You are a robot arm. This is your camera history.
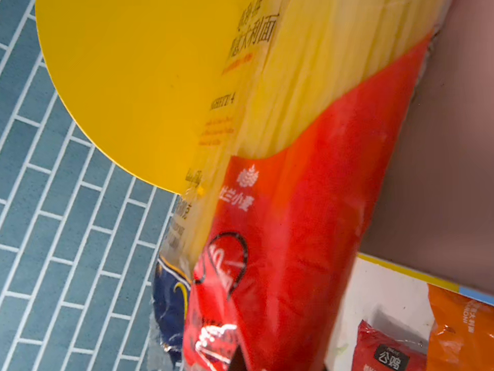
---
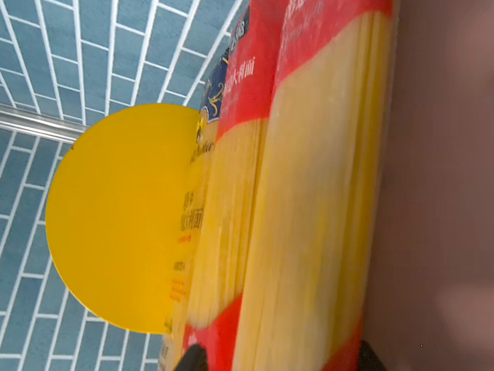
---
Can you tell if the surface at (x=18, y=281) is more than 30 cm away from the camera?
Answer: Yes.
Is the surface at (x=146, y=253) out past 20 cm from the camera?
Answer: Yes.
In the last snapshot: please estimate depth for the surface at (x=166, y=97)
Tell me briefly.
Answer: Estimated at 58.8 cm.
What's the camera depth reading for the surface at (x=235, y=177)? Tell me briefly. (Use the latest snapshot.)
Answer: Maybe 19.4 cm.
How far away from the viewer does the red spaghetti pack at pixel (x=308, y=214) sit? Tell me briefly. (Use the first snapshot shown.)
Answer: Looks like 7.4 cm.
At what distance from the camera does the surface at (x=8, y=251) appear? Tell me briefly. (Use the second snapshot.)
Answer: About 67.0 cm.
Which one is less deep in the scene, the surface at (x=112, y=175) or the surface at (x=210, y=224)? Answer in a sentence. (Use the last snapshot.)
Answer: The surface at (x=210, y=224) is closer to the camera.
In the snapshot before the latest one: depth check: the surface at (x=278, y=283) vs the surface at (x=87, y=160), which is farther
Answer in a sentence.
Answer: The surface at (x=87, y=160) is more distant.
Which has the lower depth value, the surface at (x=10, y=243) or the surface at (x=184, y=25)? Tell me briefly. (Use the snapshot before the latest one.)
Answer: Looks like the surface at (x=184, y=25).
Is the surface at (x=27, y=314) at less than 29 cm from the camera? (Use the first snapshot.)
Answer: No.
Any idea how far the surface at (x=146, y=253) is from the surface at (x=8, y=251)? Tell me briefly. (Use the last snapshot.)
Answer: approx 49.9 cm
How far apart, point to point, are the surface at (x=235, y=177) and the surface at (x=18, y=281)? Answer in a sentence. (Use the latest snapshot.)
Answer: The distance is about 64.3 cm.
